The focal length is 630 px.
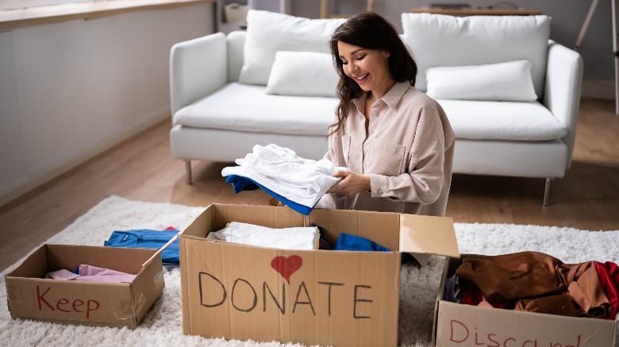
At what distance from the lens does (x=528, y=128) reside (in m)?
2.75

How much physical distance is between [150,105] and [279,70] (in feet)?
4.73

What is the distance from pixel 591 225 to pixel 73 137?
2.57 metres

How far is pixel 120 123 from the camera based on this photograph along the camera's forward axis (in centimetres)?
390

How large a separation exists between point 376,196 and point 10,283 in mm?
1050

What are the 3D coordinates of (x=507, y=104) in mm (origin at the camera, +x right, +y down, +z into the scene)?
(960, -337, 3074)

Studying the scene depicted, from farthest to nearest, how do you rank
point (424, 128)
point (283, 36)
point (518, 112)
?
point (283, 36) > point (518, 112) > point (424, 128)

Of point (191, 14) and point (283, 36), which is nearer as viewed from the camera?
point (283, 36)

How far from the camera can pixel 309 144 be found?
2.91 metres

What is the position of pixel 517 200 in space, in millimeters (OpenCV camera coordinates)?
(961, 123, 2934)

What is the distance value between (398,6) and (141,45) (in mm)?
2456

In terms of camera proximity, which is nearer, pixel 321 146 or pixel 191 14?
pixel 321 146

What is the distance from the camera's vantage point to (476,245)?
7.76 feet

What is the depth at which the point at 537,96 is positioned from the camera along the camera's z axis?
130 inches

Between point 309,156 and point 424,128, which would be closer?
point 424,128

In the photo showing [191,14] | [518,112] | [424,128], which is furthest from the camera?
[191,14]

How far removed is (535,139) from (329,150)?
1153mm

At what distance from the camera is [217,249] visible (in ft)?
5.17

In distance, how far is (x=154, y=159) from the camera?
139 inches

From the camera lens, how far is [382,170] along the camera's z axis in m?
1.86

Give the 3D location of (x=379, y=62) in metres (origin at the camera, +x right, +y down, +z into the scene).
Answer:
(0.20, -0.32, 1.80)

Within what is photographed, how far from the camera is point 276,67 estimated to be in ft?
10.8

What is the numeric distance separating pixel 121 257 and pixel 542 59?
7.77 feet
